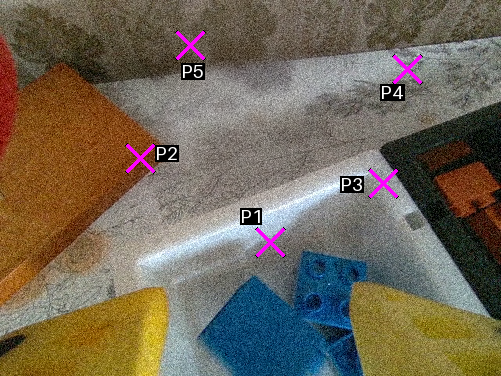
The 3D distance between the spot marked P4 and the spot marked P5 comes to 18.4 cm.
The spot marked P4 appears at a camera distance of 25.4 cm.
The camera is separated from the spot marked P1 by 16.1 cm.
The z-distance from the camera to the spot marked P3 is 12.7 cm.
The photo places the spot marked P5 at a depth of 25.4 cm.
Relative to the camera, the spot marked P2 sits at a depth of 20.5 cm.
